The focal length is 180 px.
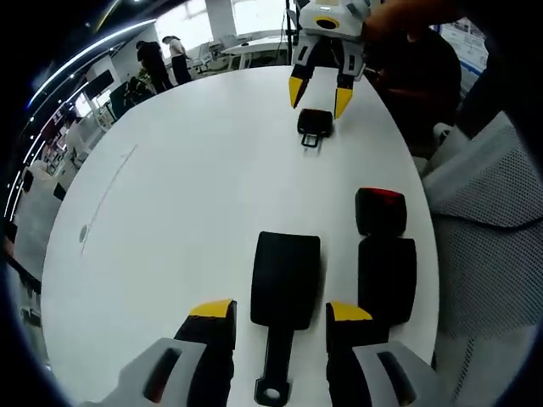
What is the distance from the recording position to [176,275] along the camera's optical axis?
160 mm

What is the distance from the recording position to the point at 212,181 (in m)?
0.216

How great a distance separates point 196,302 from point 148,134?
1.349ft

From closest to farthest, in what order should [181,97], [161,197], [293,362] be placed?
[293,362], [161,197], [181,97]

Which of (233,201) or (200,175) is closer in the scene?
(233,201)

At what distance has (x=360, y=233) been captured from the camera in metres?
0.166

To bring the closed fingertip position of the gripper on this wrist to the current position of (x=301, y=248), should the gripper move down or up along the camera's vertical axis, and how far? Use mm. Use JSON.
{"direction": "up", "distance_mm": 34}

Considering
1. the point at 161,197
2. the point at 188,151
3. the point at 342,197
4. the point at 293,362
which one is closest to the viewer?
the point at 293,362

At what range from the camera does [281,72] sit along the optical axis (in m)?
0.423

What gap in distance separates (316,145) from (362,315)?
20.6 centimetres

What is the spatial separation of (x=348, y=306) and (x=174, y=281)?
16.5 cm

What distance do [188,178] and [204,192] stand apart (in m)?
0.042

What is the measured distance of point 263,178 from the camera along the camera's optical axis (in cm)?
20.9

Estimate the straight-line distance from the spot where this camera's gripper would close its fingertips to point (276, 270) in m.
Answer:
0.023

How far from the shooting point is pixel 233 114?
0.297 m

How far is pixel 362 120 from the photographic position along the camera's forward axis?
261 millimetres

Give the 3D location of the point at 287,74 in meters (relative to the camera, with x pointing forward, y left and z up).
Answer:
(0.411, -0.023, 0.418)

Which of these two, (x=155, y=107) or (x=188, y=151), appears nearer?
(x=188, y=151)

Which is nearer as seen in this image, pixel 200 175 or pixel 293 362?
pixel 293 362

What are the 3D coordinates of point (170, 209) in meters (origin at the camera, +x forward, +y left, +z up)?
(0.201, 0.139, 0.007)

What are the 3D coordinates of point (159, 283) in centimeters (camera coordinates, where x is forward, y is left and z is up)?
(15.6, 13.2, -7.5)

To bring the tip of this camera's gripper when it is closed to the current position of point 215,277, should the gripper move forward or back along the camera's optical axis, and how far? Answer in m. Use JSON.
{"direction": "forward", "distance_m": 0.042}

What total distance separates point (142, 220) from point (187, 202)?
8.2 cm

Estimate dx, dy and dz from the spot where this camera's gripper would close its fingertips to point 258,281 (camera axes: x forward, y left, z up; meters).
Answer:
(0.011, 0.019, 0.010)

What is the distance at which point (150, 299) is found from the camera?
0.147 m

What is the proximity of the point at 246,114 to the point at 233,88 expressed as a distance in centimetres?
18.4

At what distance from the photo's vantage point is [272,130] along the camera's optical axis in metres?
0.257
